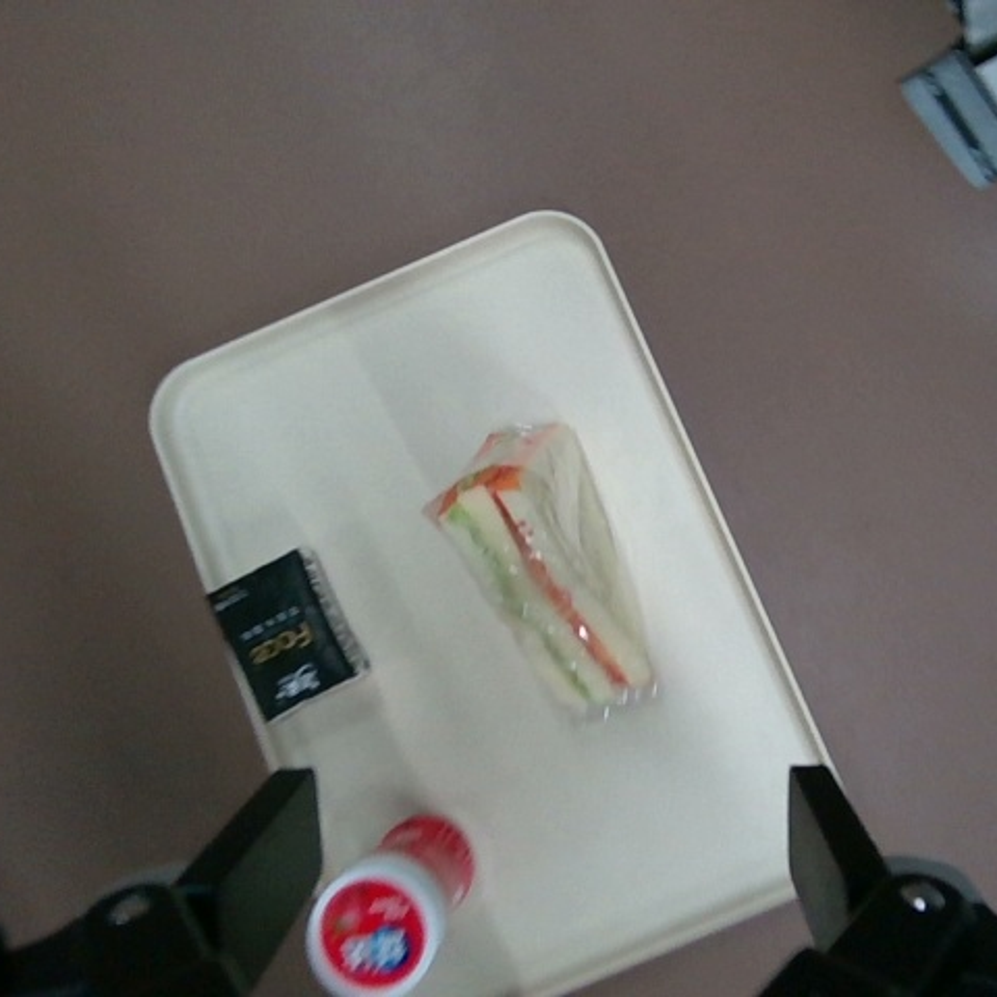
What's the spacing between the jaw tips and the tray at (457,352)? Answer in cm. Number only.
32.1
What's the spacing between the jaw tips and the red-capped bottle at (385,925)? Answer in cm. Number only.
23.0
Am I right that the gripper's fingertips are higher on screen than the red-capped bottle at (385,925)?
yes
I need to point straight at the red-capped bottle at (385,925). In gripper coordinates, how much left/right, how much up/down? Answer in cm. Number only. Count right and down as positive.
(-8.5, 14.5)
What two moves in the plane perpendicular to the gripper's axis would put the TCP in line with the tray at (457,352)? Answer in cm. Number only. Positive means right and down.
(-7.6, -9.7)
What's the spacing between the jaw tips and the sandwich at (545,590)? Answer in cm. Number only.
19.9
